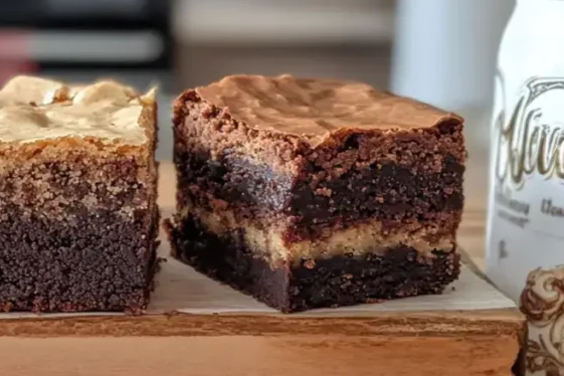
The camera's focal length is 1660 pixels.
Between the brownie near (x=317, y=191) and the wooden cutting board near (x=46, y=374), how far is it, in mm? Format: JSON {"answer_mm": 81}
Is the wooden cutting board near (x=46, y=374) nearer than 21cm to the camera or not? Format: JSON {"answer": false}
